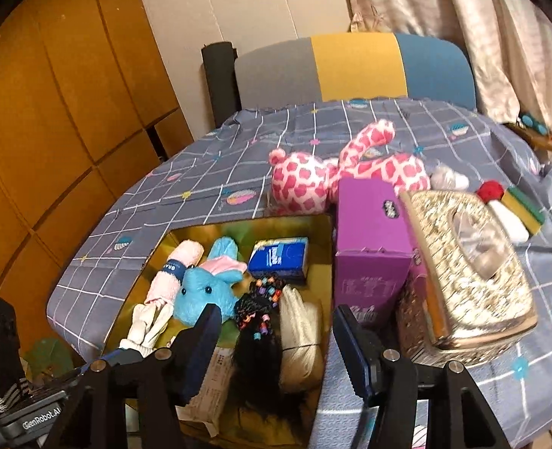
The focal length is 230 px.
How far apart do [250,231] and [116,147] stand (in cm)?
93.2

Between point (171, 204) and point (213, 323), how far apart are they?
52.4 centimetres

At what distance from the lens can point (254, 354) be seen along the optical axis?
19.8 cm

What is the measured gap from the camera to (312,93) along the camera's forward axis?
89.0cm

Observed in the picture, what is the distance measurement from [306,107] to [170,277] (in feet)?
2.519

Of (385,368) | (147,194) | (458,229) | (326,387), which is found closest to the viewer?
(385,368)

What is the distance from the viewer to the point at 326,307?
253 mm

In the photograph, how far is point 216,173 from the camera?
0.615m

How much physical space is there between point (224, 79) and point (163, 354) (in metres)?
1.249

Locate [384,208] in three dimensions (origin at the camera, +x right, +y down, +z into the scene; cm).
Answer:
(9.2, -1.5, 18.4)

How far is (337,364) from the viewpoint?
0.655ft

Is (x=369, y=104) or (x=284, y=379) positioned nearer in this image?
(x=284, y=379)

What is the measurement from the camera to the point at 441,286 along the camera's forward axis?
0.129 meters

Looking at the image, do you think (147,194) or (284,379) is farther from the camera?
(147,194)

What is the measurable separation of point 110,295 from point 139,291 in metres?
0.139

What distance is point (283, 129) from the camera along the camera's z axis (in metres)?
0.751

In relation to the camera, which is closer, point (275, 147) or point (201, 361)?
point (201, 361)

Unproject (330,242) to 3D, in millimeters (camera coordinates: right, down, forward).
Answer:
(74, 24, 314)

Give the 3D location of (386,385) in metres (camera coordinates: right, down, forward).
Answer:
(0.037, 0.053, 0.058)

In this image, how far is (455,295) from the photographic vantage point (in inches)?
4.69

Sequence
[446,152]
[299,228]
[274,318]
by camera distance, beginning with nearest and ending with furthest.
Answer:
[274,318], [299,228], [446,152]

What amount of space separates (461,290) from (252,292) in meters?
0.211

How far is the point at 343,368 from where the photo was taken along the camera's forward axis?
19.5 cm
